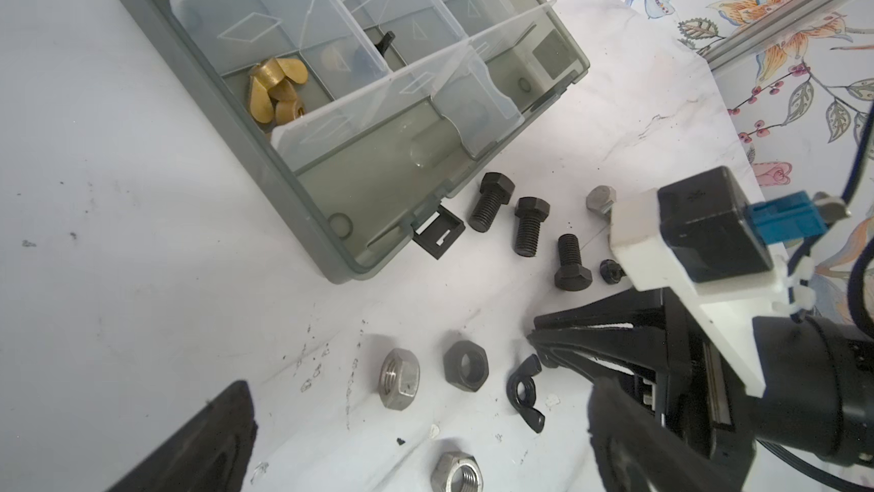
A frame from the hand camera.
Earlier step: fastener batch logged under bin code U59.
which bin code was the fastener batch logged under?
U59

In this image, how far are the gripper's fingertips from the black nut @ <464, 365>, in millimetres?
116 millimetres.

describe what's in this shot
Robot grippers are over a white surface with scattered black and silver nuts and bolts, next to a compartment box holding some brass wing nuts.

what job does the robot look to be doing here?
sorting nuts and bolts

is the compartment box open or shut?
The compartment box is open.

